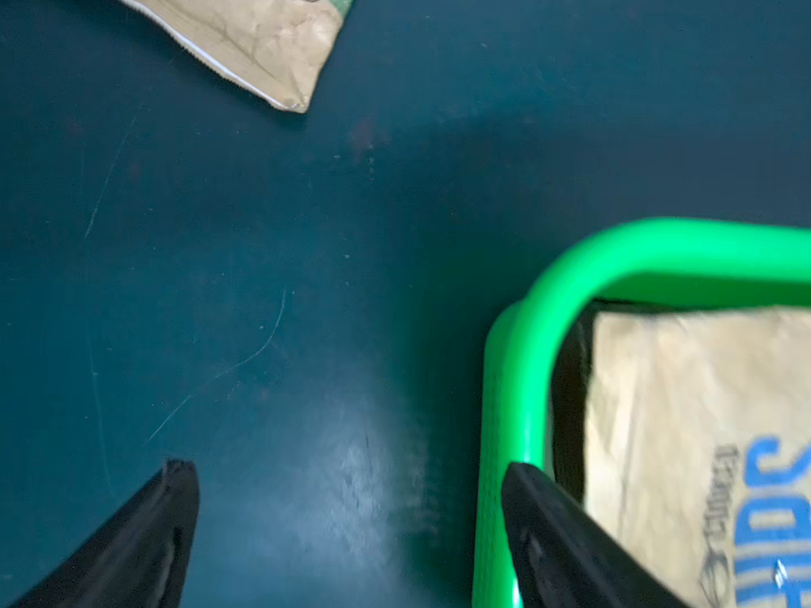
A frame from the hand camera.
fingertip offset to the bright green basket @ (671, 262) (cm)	right 12.4; up 2.4; forward 7.1
